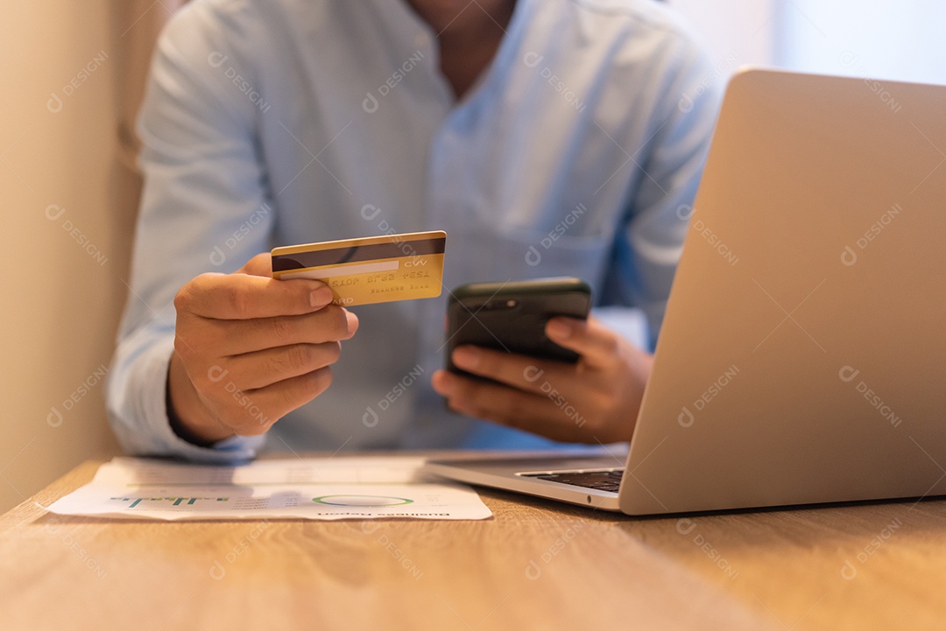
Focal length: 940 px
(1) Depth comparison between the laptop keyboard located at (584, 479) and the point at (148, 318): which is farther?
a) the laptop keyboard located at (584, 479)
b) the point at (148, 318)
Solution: b
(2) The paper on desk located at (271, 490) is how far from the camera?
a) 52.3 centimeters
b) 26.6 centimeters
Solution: a
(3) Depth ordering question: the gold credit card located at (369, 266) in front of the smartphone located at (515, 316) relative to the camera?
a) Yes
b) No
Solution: a
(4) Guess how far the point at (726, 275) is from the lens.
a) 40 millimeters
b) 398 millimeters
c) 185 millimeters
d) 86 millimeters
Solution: b
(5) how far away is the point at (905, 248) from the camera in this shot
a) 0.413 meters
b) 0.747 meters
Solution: a
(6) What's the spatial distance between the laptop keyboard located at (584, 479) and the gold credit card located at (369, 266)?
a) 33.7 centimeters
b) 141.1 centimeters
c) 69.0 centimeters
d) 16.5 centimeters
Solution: d
